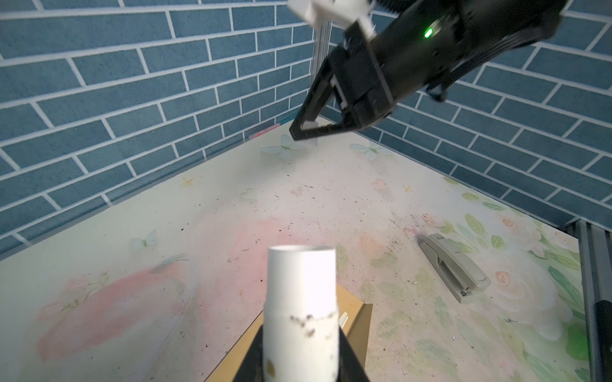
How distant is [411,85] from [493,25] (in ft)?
0.18

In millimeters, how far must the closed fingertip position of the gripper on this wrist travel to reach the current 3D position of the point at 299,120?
193

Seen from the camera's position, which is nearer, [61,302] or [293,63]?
[61,302]

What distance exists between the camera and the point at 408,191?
49.5cm

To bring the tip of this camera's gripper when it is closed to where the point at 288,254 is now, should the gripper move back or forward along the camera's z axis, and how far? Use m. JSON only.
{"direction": "back", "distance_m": 0.030}

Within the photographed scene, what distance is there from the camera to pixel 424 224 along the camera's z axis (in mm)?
433

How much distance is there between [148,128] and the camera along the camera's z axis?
421mm

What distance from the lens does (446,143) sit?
568 mm

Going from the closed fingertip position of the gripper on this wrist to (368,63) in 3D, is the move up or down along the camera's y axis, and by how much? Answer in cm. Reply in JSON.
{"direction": "up", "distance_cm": 15.5}

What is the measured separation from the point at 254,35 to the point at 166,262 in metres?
0.48

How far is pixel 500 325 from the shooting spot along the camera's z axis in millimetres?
316

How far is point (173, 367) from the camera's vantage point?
0.26m

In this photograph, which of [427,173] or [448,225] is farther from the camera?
[427,173]

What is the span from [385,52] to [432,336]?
332mm

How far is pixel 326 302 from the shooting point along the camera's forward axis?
6.4cm

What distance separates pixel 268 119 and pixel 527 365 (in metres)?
0.70

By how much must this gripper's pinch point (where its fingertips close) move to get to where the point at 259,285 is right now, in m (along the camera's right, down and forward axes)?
(-0.058, 0.058, 0.234)

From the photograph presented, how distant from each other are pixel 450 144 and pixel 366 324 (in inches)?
20.03

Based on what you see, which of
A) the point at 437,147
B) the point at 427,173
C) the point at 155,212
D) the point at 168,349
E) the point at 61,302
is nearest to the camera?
the point at 168,349

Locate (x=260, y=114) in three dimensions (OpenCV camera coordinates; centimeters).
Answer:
(-10.7, -25.6, 61.9)

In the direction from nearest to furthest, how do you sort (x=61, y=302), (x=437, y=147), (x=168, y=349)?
1. (x=168, y=349)
2. (x=61, y=302)
3. (x=437, y=147)

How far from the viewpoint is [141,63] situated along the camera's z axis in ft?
1.19

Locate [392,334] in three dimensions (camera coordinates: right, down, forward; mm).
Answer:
(132, 163, 297)

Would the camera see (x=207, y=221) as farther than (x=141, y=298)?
Yes

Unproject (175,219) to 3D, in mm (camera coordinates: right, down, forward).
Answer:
(-226, 19, 397)

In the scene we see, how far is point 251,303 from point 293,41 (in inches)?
24.06

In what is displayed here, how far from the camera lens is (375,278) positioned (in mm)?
349
